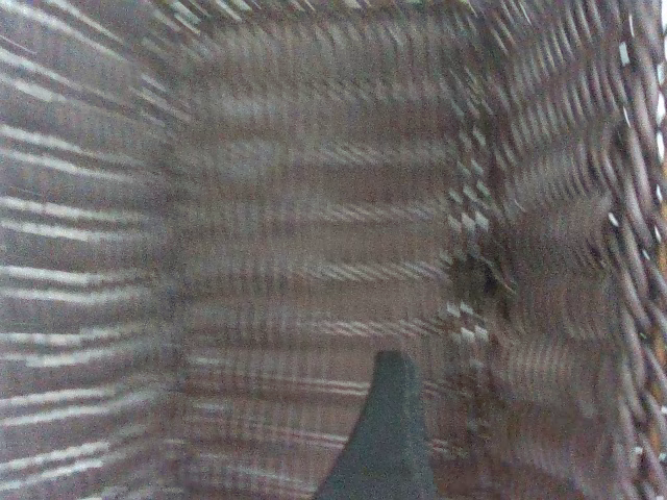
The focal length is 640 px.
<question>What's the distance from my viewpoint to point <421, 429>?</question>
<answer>approximately 9.8 centimetres</answer>
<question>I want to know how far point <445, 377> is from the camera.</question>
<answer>approximately 26.6 centimetres</answer>
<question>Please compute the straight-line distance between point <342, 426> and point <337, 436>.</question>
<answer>approximately 0.5 centimetres</answer>
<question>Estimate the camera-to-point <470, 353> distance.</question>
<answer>approximately 26.4 centimetres</answer>
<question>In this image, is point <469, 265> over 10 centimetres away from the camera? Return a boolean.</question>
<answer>true</answer>
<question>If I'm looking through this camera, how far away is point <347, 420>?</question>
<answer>approximately 27.4 centimetres</answer>
